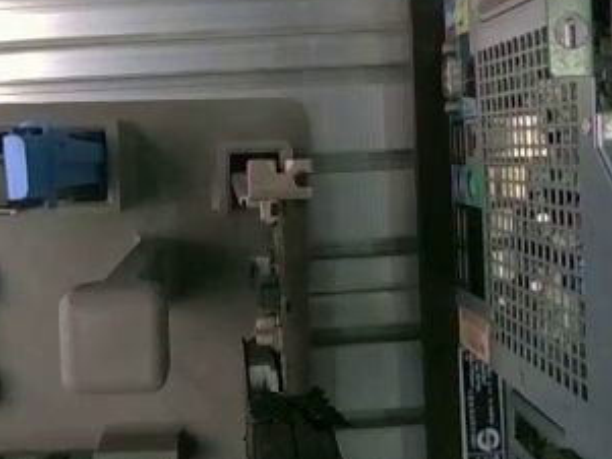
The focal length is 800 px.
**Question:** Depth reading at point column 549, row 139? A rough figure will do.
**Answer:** 25cm

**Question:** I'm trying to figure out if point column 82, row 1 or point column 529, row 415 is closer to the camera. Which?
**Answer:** point column 529, row 415

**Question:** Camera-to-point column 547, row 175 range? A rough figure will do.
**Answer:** 25cm

